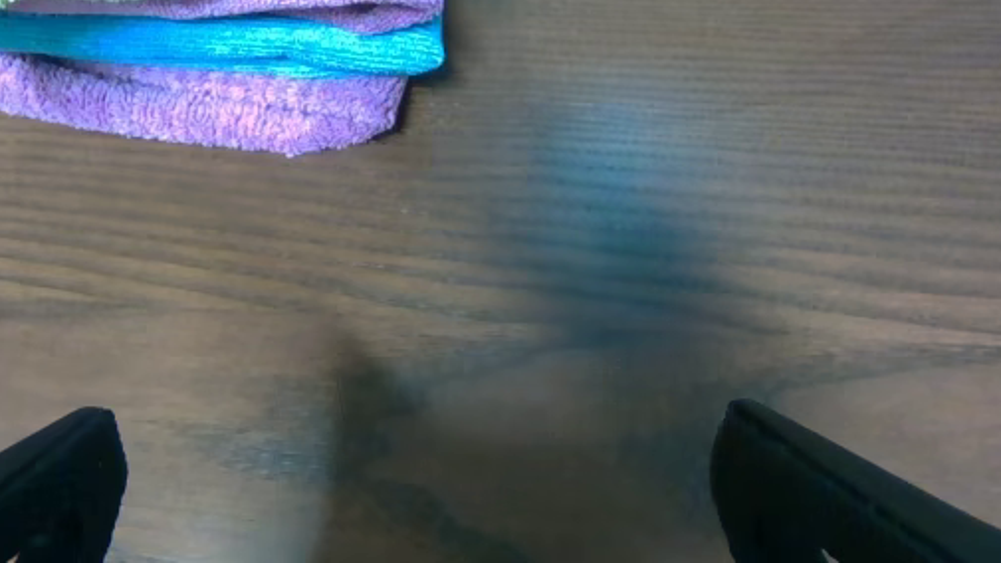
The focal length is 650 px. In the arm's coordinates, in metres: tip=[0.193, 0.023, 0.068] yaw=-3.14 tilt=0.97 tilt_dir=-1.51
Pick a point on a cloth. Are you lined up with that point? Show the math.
Cloth: at (256, 113)
Where the gripper would land if lowered vertically: (425, 491)
Gap right in the image ≈ -0.056 m
Gap up in the image ≈ 0.114 m
Image right, in the arm's axes = (cos(yaw), sin(yaw)) = (cos(-3.14), sin(-3.14)) = (-1.000, -0.002)
Image up, in the arm's axes = (-sin(yaw), cos(yaw)) = (0.002, -1.000)
Move = gap right × image right + gap up × image up = -0.056 × (-1.000, -0.002) + 0.114 × (0.002, -1.000) = (0.056, -0.114) m
New position = tip + move = (0.193, 0.023) + (0.056, -0.114) = (0.249, -0.091) m
Distance to move = √(0.056² + (-0.114)²) = 0.127 m
Lined up (within 0.02 m)? 0.127 ≥ 0.02, so no
